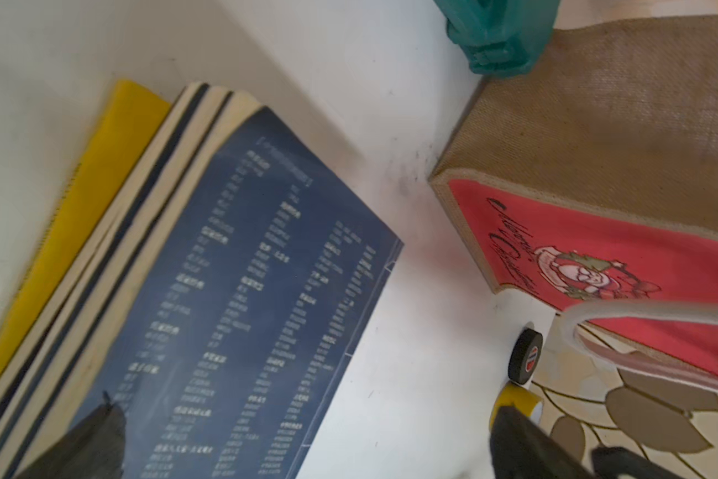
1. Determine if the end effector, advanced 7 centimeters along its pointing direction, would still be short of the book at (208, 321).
No
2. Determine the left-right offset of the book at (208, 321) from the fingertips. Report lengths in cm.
Left 3.5 centimeters
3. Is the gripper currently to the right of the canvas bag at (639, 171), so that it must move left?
No
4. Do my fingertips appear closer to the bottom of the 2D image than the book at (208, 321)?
Yes
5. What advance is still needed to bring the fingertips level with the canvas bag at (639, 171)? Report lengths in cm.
18.9 centimeters
